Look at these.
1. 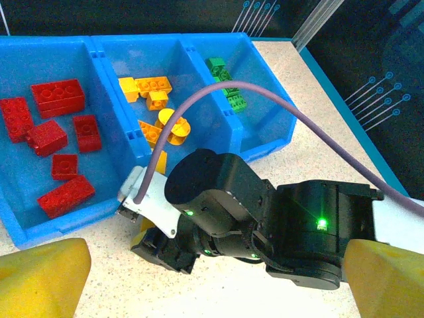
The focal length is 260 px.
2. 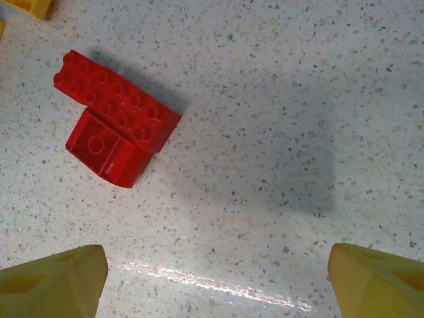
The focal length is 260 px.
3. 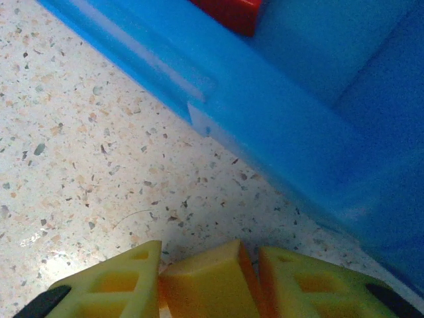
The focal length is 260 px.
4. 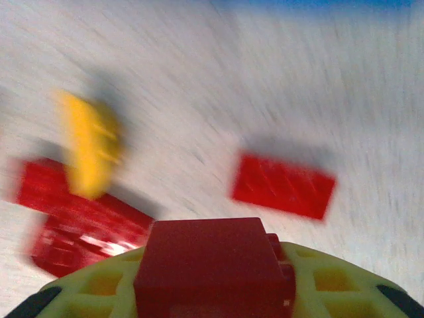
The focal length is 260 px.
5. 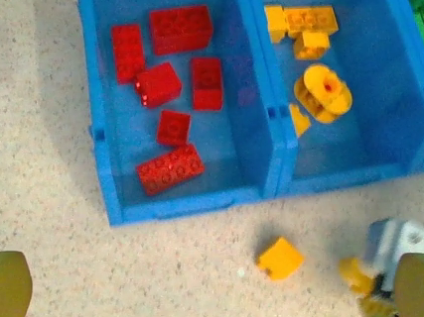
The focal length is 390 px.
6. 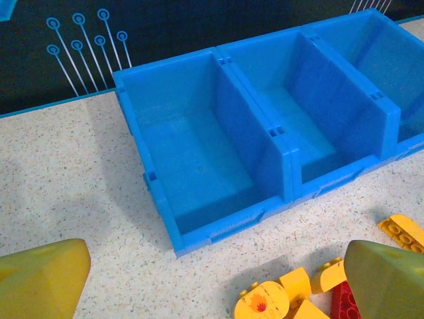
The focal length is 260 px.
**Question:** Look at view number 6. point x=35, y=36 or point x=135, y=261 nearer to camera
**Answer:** Point x=135, y=261.

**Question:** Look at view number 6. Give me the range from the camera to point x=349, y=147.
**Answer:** The camera is 38.7 centimeters from point x=349, y=147.

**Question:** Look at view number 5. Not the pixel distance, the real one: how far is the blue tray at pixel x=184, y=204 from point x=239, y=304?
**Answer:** It's about 12.2 centimeters.

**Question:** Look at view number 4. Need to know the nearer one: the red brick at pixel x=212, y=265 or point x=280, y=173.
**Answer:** Closer: the red brick at pixel x=212, y=265

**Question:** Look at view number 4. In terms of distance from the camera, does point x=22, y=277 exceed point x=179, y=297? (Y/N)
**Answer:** Y

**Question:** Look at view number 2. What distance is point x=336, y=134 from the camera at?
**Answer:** 15.4 centimeters or so.

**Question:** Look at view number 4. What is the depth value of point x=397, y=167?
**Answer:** Estimated at 18.1 centimeters.

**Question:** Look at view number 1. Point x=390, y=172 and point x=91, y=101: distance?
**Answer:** Best guess: 77.0 centimeters.

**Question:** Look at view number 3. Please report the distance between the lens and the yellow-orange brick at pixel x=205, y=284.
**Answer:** It's about 7.2 centimeters away.

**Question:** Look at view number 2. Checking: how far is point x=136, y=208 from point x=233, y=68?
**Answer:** Around 12.1 centimeters.

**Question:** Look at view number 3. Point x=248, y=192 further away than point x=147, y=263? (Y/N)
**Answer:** Y

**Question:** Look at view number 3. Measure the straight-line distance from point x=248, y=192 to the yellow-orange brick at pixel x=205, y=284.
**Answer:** About 4.0 centimeters, straight-line.

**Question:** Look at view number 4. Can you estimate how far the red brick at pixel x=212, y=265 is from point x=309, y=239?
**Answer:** Roughly 14.4 centimeters in a straight line.

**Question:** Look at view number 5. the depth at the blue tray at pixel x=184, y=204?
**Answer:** The blue tray at pixel x=184, y=204 sits about 35.2 centimeters away.

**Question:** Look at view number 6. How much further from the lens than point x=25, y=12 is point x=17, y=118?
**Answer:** Around 8.0 centimeters, I think.

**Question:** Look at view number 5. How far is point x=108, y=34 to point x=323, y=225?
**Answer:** It comes to 31.5 centimeters.

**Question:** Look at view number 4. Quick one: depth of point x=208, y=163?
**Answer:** 18.5 centimeters.

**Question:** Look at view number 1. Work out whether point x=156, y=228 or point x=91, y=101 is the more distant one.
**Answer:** I'd go with point x=91, y=101.

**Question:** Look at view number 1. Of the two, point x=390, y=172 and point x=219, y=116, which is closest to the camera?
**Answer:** Point x=219, y=116 is the nearer one.

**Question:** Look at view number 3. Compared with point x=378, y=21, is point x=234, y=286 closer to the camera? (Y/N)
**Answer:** Y

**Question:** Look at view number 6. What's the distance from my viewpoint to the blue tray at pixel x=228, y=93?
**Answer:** That's 36.0 centimeters.

